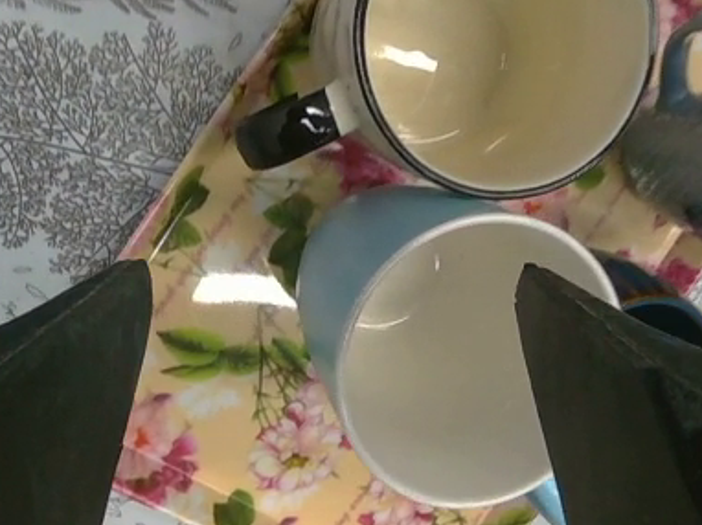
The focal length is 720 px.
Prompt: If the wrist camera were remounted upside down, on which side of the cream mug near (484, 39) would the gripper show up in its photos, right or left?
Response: Right.

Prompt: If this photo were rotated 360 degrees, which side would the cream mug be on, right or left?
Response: Right.

